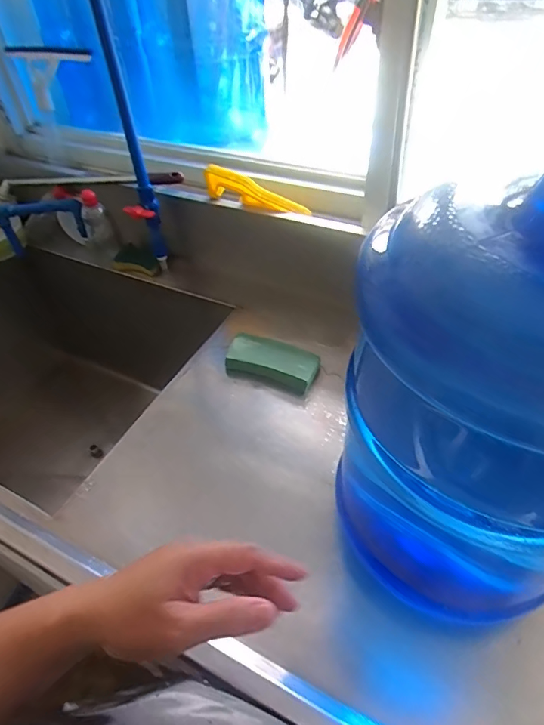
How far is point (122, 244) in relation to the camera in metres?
0.997

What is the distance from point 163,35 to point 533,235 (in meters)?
1.077

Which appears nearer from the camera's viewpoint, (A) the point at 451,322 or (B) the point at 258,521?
(A) the point at 451,322

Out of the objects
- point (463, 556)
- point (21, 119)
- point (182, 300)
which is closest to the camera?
point (463, 556)

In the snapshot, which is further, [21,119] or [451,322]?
[21,119]

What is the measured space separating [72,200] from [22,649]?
2.795 feet

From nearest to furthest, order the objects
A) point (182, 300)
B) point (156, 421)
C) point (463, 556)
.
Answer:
point (463, 556) → point (156, 421) → point (182, 300)

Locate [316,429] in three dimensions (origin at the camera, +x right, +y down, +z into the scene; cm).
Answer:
(6.5, 9.7, 66.3)

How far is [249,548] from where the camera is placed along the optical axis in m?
0.322

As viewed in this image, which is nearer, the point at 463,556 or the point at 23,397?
the point at 463,556

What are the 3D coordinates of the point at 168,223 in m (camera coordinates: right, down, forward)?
(-0.202, -0.270, 0.889)

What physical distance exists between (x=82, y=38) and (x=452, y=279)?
1.220 meters

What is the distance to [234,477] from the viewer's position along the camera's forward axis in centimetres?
62.9

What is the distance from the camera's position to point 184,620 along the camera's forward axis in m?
0.290

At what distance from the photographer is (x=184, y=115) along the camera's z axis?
4.115 feet

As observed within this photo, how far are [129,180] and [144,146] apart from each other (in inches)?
2.59

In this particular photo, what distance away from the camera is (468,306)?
289mm

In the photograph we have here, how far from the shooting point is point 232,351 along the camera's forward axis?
0.739 metres

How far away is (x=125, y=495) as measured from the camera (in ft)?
1.991

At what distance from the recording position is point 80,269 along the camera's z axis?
3.722ft

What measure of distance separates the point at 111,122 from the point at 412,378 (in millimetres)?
1258

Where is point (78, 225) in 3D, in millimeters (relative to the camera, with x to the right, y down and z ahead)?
(-399, -284, 945)

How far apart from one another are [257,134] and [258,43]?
0.176 meters
